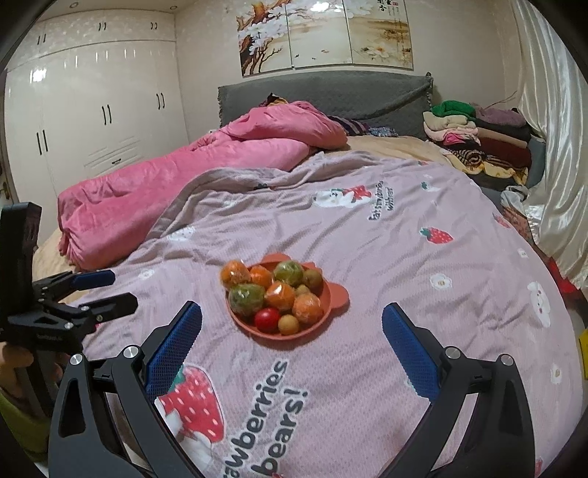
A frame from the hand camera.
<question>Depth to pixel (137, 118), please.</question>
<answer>about 180.4 cm</answer>
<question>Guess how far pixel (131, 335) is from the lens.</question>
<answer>about 25.2 cm</answer>
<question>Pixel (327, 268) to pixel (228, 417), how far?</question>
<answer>about 25.2 cm</answer>
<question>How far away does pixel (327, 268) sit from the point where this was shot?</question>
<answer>about 34.6 cm</answer>
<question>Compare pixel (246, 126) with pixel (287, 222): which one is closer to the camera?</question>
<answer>pixel (287, 222)</answer>
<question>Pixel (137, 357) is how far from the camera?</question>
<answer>about 5.9 cm</answer>
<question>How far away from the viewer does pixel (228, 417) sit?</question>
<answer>about 17.5 cm</answer>
